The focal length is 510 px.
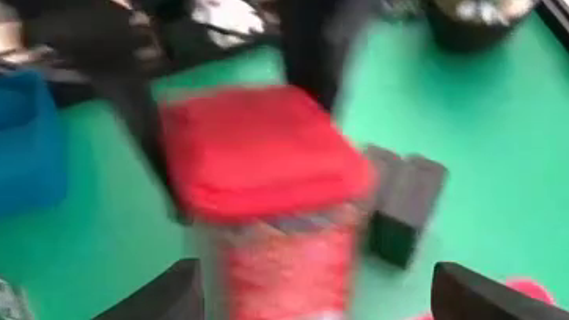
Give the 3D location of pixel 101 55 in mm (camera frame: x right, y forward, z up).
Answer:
(-45, 127, 26)

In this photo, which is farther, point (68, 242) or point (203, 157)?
point (68, 242)

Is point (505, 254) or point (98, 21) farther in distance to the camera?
point (505, 254)

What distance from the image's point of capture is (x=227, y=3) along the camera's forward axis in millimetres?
600

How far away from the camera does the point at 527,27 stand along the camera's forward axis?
55.1cm

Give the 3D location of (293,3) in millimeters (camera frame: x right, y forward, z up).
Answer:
(3, 178, 53)

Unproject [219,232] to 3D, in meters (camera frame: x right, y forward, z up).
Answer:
(-0.016, 0.122, -0.018)

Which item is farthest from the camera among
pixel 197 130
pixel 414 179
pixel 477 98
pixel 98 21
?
pixel 477 98

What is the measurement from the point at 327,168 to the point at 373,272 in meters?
0.311

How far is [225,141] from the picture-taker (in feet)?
0.465

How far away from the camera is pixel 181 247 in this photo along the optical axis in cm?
45.4

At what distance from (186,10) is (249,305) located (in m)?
0.479

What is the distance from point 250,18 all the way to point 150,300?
0.538 meters

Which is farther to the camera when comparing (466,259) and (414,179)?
(466,259)

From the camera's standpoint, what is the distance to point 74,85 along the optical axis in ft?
1.765

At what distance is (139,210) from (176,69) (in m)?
0.176

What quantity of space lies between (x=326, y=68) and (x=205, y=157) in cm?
5.4

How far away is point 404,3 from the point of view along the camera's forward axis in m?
0.590

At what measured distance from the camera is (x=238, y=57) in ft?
1.893

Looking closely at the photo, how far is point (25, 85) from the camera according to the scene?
0.521 meters

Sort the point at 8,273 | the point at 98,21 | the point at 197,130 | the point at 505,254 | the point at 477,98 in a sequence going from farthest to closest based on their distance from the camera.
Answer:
the point at 477,98 → the point at 8,273 → the point at 505,254 → the point at 197,130 → the point at 98,21

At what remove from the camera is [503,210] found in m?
0.436

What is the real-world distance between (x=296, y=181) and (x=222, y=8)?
50.8cm
